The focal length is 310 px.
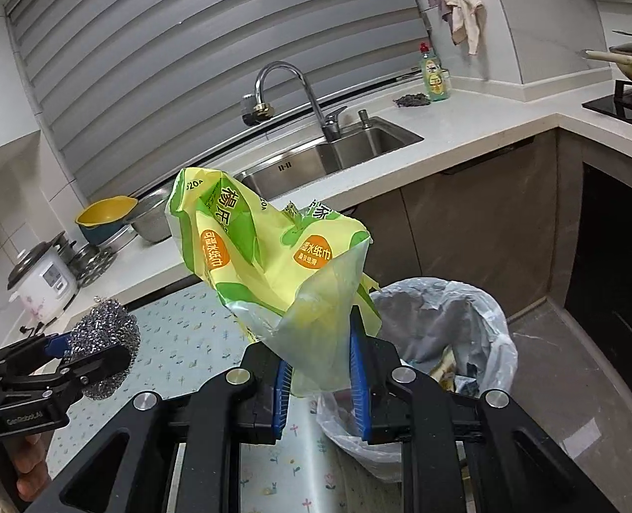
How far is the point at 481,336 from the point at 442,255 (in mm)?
440

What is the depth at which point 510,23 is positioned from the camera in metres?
0.54

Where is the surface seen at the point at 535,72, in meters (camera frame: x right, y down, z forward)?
(0.658, -0.541, 0.618)

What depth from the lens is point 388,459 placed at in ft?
0.84

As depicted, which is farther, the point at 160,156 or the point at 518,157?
the point at 160,156

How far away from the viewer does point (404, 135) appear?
2.528 feet

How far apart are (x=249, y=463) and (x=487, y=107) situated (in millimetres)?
999

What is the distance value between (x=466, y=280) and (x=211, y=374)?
72.7 cm

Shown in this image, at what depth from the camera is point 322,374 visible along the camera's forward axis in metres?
0.10

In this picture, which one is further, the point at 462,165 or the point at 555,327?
the point at 555,327

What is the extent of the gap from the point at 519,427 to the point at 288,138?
3.805 ft

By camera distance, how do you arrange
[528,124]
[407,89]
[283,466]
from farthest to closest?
1. [407,89]
2. [528,124]
3. [283,466]

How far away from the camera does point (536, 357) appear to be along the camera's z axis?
86.2 centimetres

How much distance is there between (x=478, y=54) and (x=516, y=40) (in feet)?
0.65

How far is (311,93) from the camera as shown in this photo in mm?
911

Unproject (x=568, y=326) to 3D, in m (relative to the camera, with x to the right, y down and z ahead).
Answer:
(0.961, 0.283, 0.859)

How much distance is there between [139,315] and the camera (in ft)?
2.29

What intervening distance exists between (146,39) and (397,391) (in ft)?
4.39

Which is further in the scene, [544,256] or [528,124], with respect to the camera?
[544,256]

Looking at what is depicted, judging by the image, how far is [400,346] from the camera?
0.51 meters

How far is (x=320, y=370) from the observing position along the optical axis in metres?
0.10

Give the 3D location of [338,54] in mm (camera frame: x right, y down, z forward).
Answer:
(84, -767, 988)

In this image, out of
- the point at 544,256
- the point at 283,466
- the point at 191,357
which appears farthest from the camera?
the point at 544,256
